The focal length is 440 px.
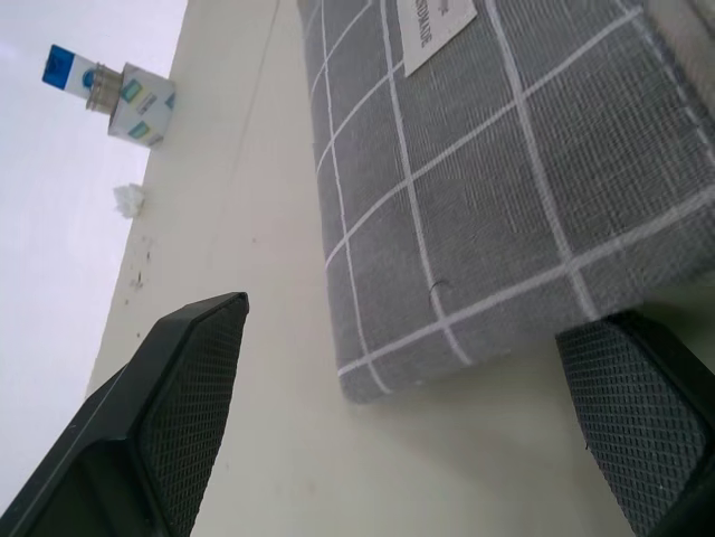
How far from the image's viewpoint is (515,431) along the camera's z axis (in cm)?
9.5

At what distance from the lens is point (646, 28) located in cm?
6.7

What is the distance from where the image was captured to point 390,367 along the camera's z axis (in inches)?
4.28

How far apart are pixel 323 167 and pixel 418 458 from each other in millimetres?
97

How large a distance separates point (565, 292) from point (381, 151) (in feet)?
0.21

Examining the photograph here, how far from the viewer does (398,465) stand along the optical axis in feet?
0.39

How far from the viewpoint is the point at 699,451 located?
0.06 m

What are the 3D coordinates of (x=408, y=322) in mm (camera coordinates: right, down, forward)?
(12, 12, 101)

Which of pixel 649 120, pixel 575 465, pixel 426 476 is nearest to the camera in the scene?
pixel 649 120

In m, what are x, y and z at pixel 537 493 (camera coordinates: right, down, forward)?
(0.037, 0.045, 0.088)

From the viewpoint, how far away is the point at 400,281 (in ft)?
0.34

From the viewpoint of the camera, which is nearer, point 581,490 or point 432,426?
point 581,490

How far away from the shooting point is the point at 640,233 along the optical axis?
6.3cm

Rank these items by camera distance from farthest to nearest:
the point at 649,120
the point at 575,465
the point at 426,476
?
the point at 426,476, the point at 575,465, the point at 649,120

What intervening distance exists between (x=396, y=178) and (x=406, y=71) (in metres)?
0.03

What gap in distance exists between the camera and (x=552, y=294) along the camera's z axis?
7.3 cm

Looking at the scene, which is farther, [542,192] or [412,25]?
[412,25]

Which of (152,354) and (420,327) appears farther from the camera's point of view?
(420,327)

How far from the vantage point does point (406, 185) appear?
10.6 cm

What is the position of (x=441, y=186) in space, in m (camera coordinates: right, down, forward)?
(0.019, -0.018, 0.096)

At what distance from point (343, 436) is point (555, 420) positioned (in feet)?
0.23
